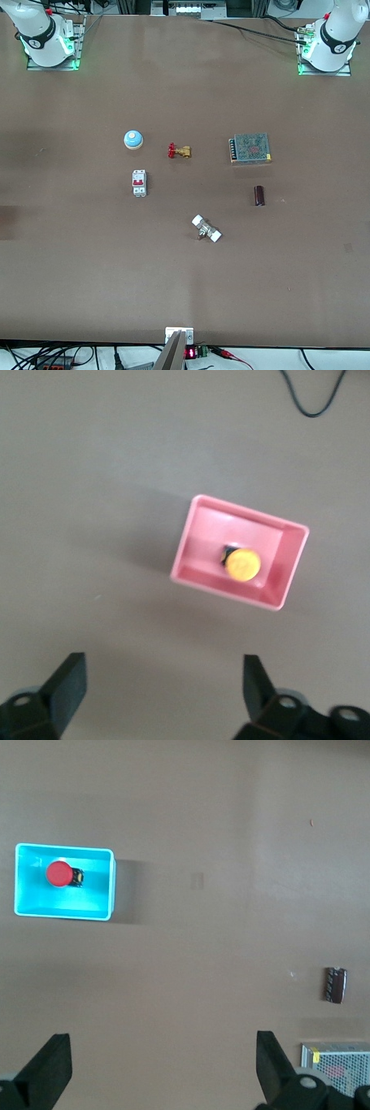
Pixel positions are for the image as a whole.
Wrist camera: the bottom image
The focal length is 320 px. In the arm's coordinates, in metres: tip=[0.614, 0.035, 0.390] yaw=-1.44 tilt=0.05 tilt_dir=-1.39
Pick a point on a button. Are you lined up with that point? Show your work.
Button: at (60, 874)
Going straight down, the gripper lands at: (169, 936)
Gap right in the picture ≈ -0.160 m
Gap up in the picture ≈ 0.108 m
Picture right, in the arm's axes = (cos(yaw), sin(yaw)) = (cos(-1.44), sin(-1.44)) = (0.130, -0.991)
Picture up, in the arm's axes = (-sin(yaw), cos(yaw)) = (0.991, 0.130)
Move = gap right × picture right + gap up × picture up = -0.160 × (0.130, -0.991) + 0.108 × (0.991, 0.130) = (0.086, 0.173) m
Goal = tip + move = (0.614, 0.035) + (0.086, 0.173) = (0.700, 0.208) m
Length of the move = √(0.086² + 0.173²) = 0.193 m
Lined up (within 0.02 m)? 0.193 ≥ 0.02, so no
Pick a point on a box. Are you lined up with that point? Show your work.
Box: at (26, 889)
Going straight down, the gripper lands at: (169, 936)
Gap right in the picture ≈ -0.224 m
Gap up in the picture ≈ 0.087 m
Picture right, in the arm's axes = (cos(yaw), sin(yaw)) = (cos(-1.44), sin(-1.44)) = (0.130, -0.991)
Picture up, in the arm's axes = (-sin(yaw), cos(yaw)) = (0.991, 0.130)
Move = gap right × picture right + gap up × picture up = -0.224 × (0.130, -0.991) + 0.087 × (0.991, 0.130) = (0.057, 0.233) m
Goal = tip + move = (0.614, 0.035) + (0.057, 0.233) = (0.671, 0.268) m
Length of the move = √(0.057² + 0.233²) = 0.240 m
Lined up (within 0.02 m)? 0.240 ≥ 0.02, so no
